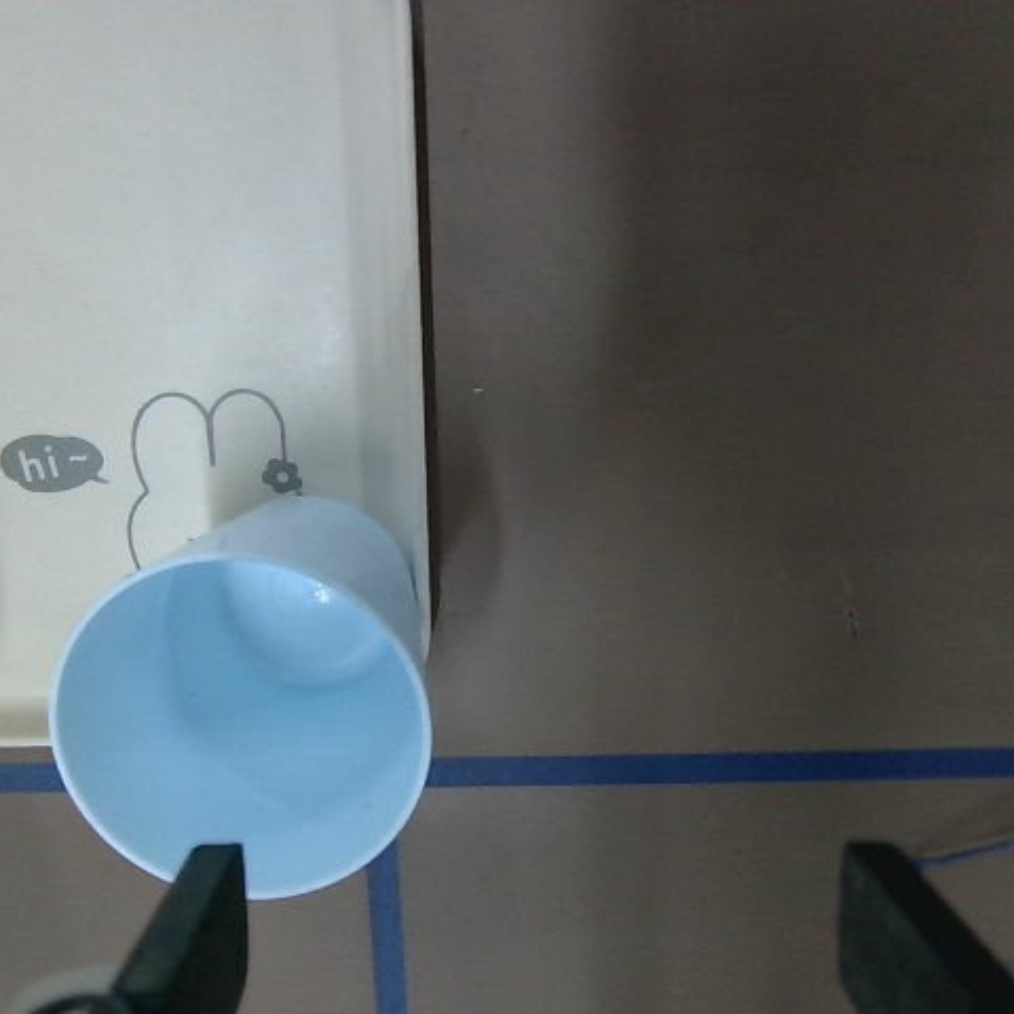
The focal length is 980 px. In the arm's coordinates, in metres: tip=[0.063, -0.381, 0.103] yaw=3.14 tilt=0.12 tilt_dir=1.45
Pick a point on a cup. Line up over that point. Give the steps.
Cup: pixel (239, 702)
Where the gripper would land: (528, 614)
Offset right in the image ≈ -0.077 m
Offset up in the image ≈ -0.013 m
Image right, in the arm's axes = (cos(yaw), sin(yaw)) = (cos(3.14), sin(3.14)) = (-1.000, 0.002)
Image up, in the arm's axes = (-sin(yaw), cos(yaw)) = (-0.002, -1.000)
Move = offset right · image right + offset up · image up = -0.077 · (-1.000, 0.002) + (-0.013) · (-0.002, -1.000) = (0.077, 0.013) m
Goal = tip + move = (0.063, -0.381) + (0.077, 0.013) = (0.140, -0.368) m
Length of the move = √(0.077² + 0.013²) = 0.078 m
Already lined up (within 0.02 m)? 0.078 ≥ 0.02, so no
